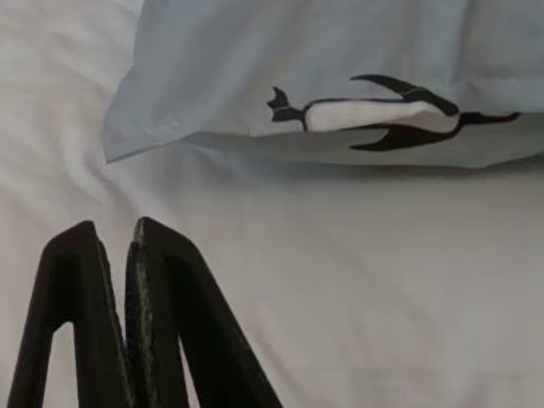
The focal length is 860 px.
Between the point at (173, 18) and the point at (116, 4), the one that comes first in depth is the point at (173, 18).
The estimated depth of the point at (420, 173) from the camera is 49 cm.
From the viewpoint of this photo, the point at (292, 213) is 45 cm away.
